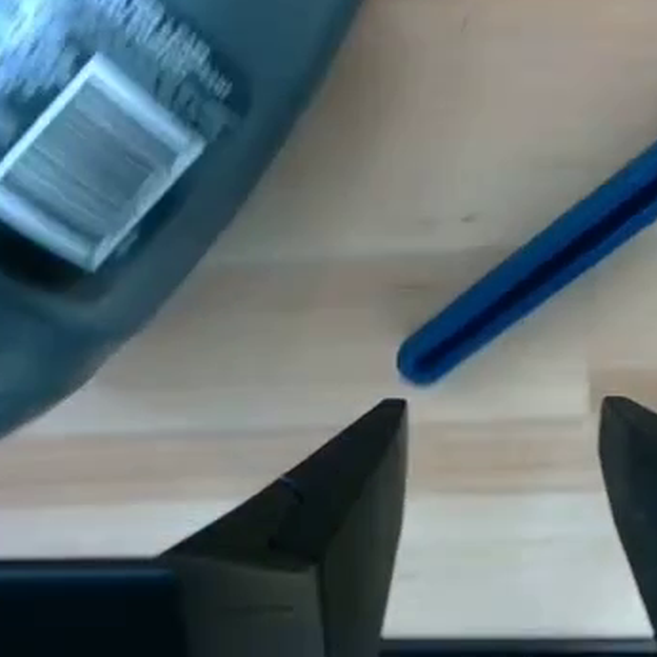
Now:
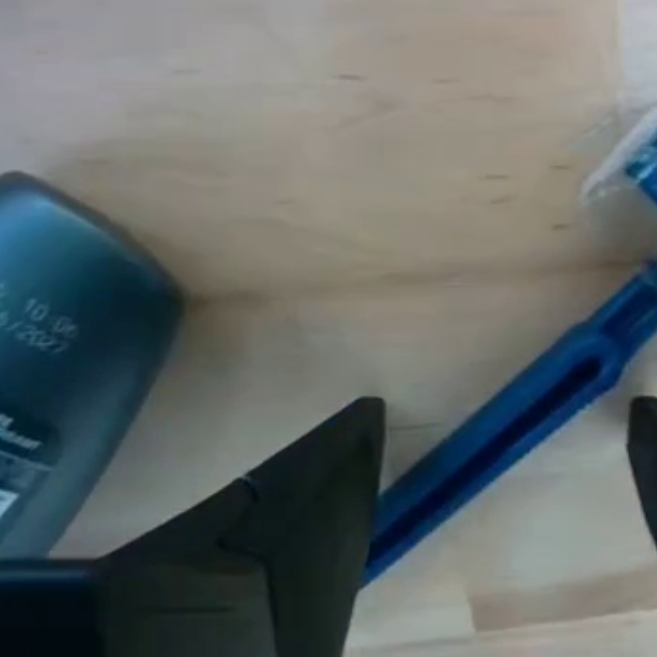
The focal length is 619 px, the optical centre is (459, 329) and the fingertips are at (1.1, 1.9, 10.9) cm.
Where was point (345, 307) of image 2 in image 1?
[523, 15]
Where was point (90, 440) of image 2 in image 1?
[277, 95]
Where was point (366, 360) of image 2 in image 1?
[533, 86]
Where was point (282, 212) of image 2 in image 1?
out of view
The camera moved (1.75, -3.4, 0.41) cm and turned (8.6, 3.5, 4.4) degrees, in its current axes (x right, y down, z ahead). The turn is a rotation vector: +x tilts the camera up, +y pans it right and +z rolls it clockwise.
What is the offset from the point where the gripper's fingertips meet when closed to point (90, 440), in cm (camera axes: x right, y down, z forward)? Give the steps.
Match in image 1: (277, 95)
Lens distortion: small
Corrected for the turn = (277, 95) rotated by (-8.6, -3.5, -4.4) degrees = (230, 208)
Shift in y = 208 - 440 = -232 px
Pixels from centre = 208 - 329 = -121 px
Depth = (focal length * move down - pixels from centre * move ahead) / shift = (619 * (-3.4) - (-121) * 0.41) / (-232) = (-2104.6 - (-49.61)) / (-232) = -2054.99 / (-232) = 8.9 cm
Right of the camera = (x - centre x) * depth / focal length = (90 - 459) * 8.9 / 619 = -5.3 cm
Down from the camera = (y - centre y) * depth / focal length = (440 - 329) * 8.9 / 619 = 1.6 cm
Offset = (right, down, depth) - fingertips = (-5.3, 1.6, 8.9) - (1.1, 1.9, 10.9) = (-6.4, -0.3, -2.0) cm
Between the fingers? no
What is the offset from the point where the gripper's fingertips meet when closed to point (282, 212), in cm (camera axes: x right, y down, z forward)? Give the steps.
Match in image 1: out of view, so can't triangulate
Estimated depth ≈ 9.1 cm
Right of the camera = (x - centre x) * depth / focal length = (282 - 459) * 9.1 / 619 = -2.6 cm
Down from the camera = (y - centre y) * depth / focal length = (212 - 329) * 9.1 / 619 = -1.7 cm
Offset = (right, down, depth) - fingertips = (-2.6, -1.7, 9.1) - (1.1, 1.9, 10.9) = (-3.7, -3.6, -1.8) cm
Between the fingers? no
